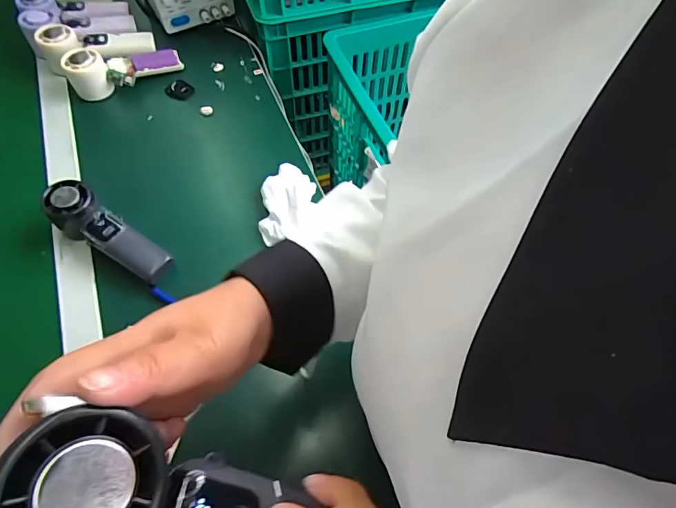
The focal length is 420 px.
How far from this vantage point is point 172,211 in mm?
678

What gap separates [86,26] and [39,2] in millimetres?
95

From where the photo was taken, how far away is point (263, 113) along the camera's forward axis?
0.653 metres

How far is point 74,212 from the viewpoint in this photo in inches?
19.15

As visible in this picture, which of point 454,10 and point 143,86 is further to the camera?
point 143,86

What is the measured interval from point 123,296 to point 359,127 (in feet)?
1.327

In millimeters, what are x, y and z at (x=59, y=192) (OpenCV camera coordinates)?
(-323, -71, 488)

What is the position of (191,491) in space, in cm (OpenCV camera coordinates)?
(-6.1, 9.9, 17.5)

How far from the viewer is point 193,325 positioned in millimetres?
204

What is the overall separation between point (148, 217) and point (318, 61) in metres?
0.401

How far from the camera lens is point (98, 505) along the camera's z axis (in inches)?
5.65

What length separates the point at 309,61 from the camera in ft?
2.452

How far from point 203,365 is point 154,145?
54.5 centimetres

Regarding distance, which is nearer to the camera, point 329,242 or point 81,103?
point 329,242

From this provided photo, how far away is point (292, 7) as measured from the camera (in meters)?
0.680

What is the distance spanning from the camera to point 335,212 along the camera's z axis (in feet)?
0.990

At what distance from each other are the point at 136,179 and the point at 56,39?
0.242 m

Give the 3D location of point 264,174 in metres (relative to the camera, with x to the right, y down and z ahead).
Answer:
(-0.120, -0.130, 0.683)

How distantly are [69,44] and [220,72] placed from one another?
22.7 centimetres

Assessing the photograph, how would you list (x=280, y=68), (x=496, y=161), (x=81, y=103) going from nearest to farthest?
(x=496, y=161) < (x=81, y=103) < (x=280, y=68)

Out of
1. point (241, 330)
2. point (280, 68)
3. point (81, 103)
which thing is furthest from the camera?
point (280, 68)

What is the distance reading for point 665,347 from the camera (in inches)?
4.72
